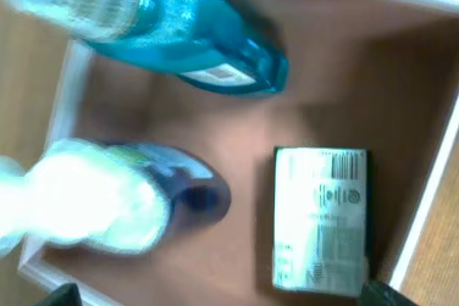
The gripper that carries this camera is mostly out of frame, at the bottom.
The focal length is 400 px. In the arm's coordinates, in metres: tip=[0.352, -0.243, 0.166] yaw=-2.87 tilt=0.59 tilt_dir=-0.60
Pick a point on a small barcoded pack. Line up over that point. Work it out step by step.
Small barcoded pack: at (319, 222)
Spot straight below the gripper: (327, 217)
Error right in the picture ~ -0.005 m
Error up in the picture ~ -0.003 m
Picture right, in the arm's axes = (cos(yaw), sin(yaw)) = (cos(-2.87), sin(-2.87)) = (-0.963, -0.268)
Picture up, in the arm's axes = (-sin(yaw), cos(yaw)) = (0.268, -0.963)
Move = error right * picture right + error up * picture up = -0.005 * (-0.963, -0.268) + (-0.003) * (0.268, -0.963) = (0.004, 0.004) m
Target = tip + move = (0.352, -0.243) + (0.004, 0.004) = (0.356, -0.239) m
Distance to move = sqrt(0.004**2 + 0.004**2) = 0.006 m
Lined up before moving (within 0.02 m)? 0.006 < 0.02, so yes
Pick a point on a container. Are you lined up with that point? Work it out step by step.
Container: at (444, 137)
Spot straight below the gripper: (327, 217)
Error right in the picture ~ 0.055 m
Error up in the picture ~ 0.044 m
Picture right, in the arm's axes = (cos(yaw), sin(yaw)) = (cos(-2.87), sin(-2.87)) = (-0.963, -0.268)
Picture up, in the arm's axes = (-sin(yaw), cos(yaw)) = (0.268, -0.963)
Move = error right * picture right + error up * picture up = 0.055 * (-0.963, -0.268) + 0.044 * (0.268, -0.963) = (-0.041, -0.057) m
Target = tip + move = (0.352, -0.243) + (-0.041, -0.057) = (0.311, -0.300) m
Distance to move = sqrt((-0.041)**2 + (-0.057)**2) = 0.070 m
Lined up (within 0.02 m)? 0.070 >= 0.02, so no
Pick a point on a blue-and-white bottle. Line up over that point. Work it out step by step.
Blue-and-white bottle: at (115, 192)
Spot straight below the gripper: (327, 217)
Error right in the picture ~ -0.085 m
Error up in the picture ~ 0.019 m
Picture right, in the arm's axes = (cos(yaw), sin(yaw)) = (cos(-2.87), sin(-2.87)) = (-0.963, -0.268)
Picture up, in the arm's axes = (-sin(yaw), cos(yaw)) = (0.268, -0.963)
Move = error right * picture right + error up * picture up = -0.085 * (-0.963, -0.268) + 0.019 * (0.268, -0.963) = (0.087, 0.004) m
Target = tip + move = (0.352, -0.243) + (0.087, 0.004) = (0.439, -0.239) m
Distance to move = sqrt(0.087**2 + 0.004**2) = 0.087 m
Lined up before moving (within 0.02 m)? 0.087 >= 0.02, so no
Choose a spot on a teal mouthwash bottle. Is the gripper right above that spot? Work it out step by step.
Teal mouthwash bottle: at (188, 33)
Spot straight below the gripper: (327, 217)
Error right in the picture ~ -0.035 m
Error up in the picture ~ 0.081 m
Picture right, in the arm's axes = (cos(yaw), sin(yaw)) = (cos(-2.87), sin(-2.87)) = (-0.963, -0.268)
Picture up, in the arm's axes = (-sin(yaw), cos(yaw)) = (0.268, -0.963)
Move = error right * picture right + error up * picture up = -0.035 * (-0.963, -0.268) + 0.081 * (0.268, -0.963) = (0.055, -0.069) m
Target = tip + move = (0.352, -0.243) + (0.055, -0.069) = (0.407, -0.312) m
Distance to move = sqrt(0.055**2 + (-0.069)**2) = 0.088 m
Lined up (within 0.02 m)? 0.088 >= 0.02, so no
